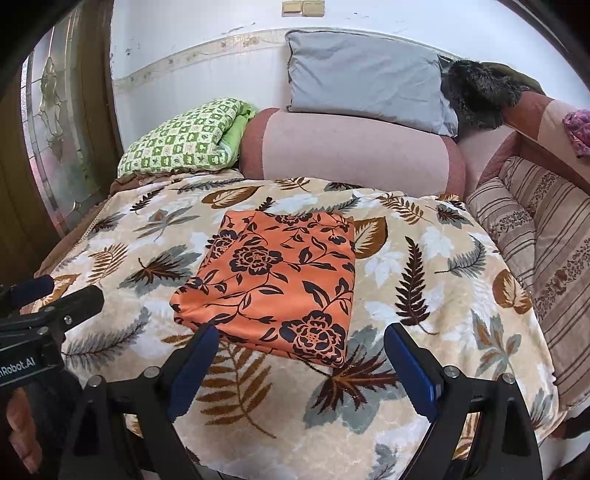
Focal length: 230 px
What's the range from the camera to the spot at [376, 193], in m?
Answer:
0.612 m
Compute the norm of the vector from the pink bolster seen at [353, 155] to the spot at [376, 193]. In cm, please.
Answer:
14.8 cm
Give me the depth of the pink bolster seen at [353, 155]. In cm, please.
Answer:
64.6 cm
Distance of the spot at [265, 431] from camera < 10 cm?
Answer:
No
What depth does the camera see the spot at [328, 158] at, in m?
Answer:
0.660 m
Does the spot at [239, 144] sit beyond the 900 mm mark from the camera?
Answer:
No
